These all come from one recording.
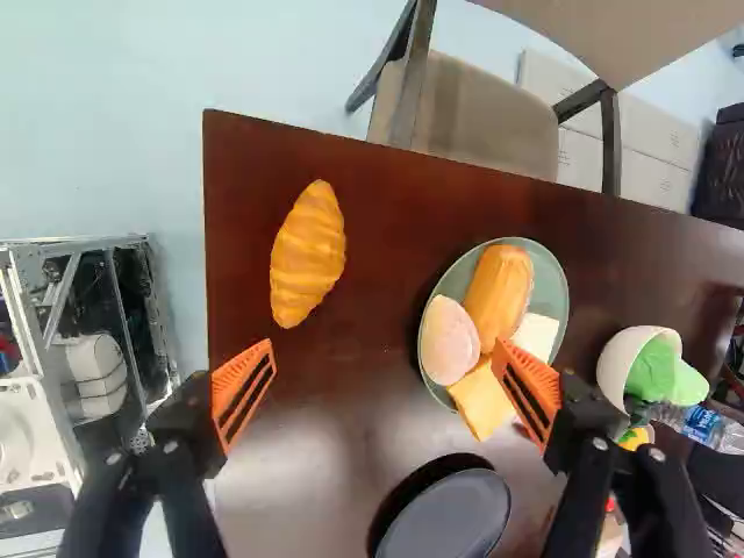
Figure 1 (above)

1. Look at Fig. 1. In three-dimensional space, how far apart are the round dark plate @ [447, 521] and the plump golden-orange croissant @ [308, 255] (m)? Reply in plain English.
Around 0.499 metres.
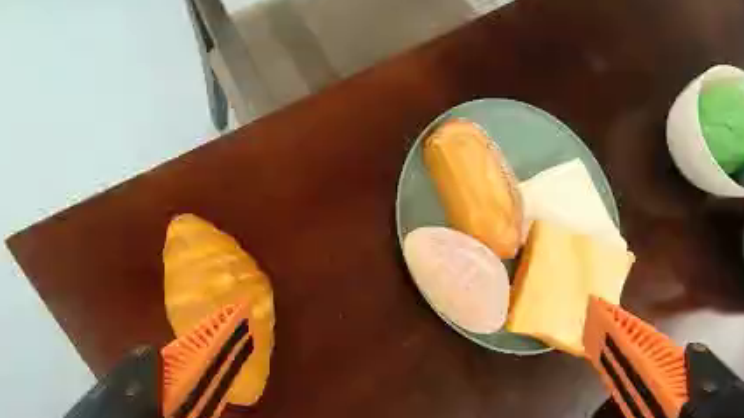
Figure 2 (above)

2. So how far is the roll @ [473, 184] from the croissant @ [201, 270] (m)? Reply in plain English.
Somewhere around 0.222 metres.
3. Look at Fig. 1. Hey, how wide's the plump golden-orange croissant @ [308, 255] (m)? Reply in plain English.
Close to 0.066 metres.
